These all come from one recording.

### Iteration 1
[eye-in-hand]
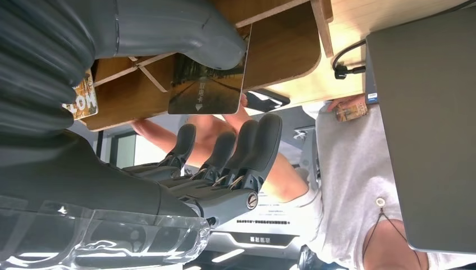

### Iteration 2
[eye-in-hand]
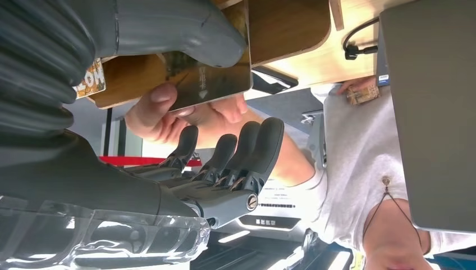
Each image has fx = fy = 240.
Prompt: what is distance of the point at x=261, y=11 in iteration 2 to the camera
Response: About 0.142 m from the camera.

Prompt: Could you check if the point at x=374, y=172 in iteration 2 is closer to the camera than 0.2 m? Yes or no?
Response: no

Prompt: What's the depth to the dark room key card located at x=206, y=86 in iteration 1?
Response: About 0.143 m from the camera.

